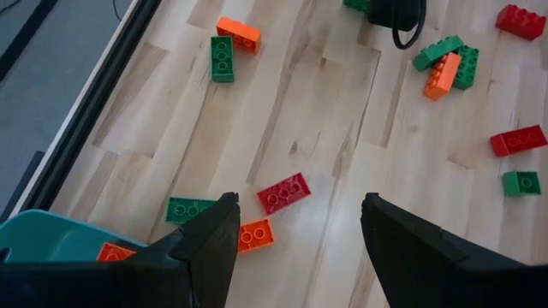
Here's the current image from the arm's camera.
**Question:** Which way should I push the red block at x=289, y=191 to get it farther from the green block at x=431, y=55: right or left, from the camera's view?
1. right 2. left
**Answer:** 2

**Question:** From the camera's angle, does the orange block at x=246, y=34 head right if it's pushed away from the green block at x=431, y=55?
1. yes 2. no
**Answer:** 2

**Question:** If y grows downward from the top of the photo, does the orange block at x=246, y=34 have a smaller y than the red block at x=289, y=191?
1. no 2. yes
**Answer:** 2

